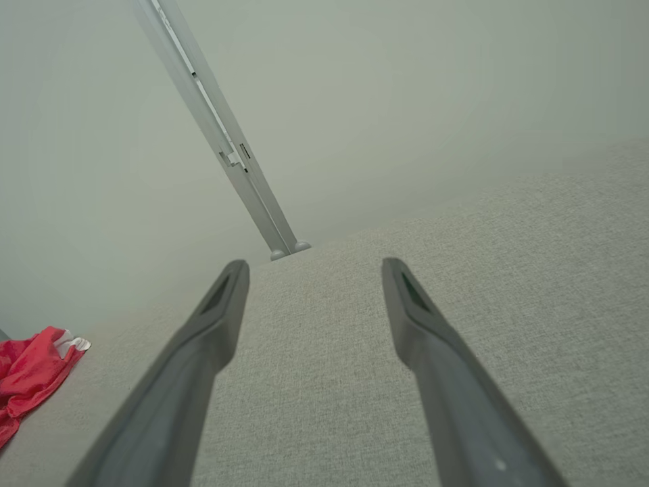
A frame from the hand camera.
> What is the distance between the camera and the point at (366, 412) (mm)?
231
> Compared with the point at (572, 30), is the point at (40, 425) farther from the camera?
nope
> depth of the point at (311, 397)
Report lengths in mm.
256
> Please compare the point at (528, 395) and the point at (272, 230) and say which is nearer to the camera.
point at (528, 395)
> Give me the range from the camera to the point at (3, 434). Report lengths in mm.
358
> Find the real distance, not the image one, between the point at (366, 412) and the point at (272, 230). Report lengths in mm.
610
> What is the distance between the point at (3, 434) and the point at (572, 30), measured point to point (mm)?
1031
